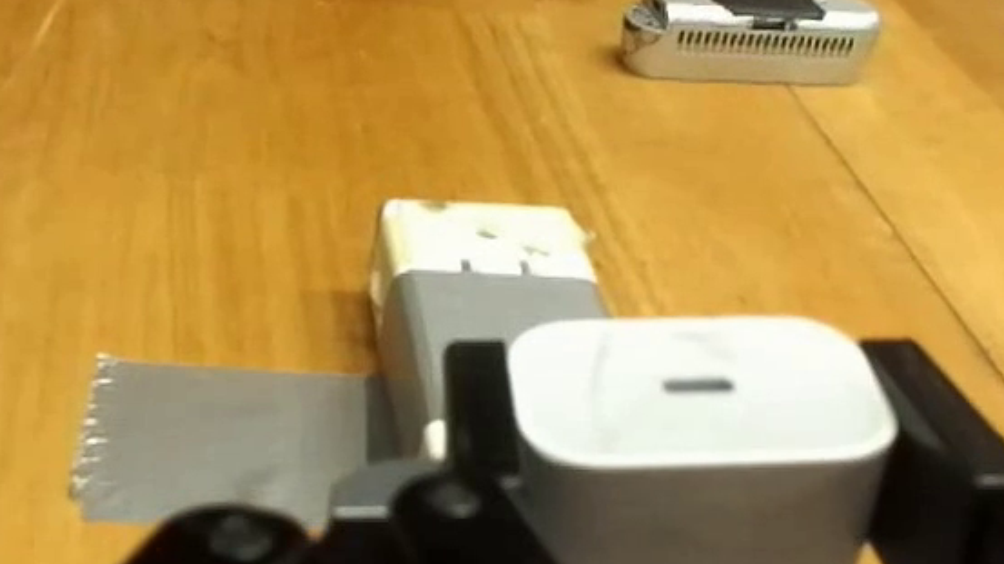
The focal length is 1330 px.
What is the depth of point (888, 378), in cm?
16.6
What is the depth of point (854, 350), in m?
0.157
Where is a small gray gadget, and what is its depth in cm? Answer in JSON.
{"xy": [747, 51], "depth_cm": 43.4}
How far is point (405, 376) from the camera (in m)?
0.256
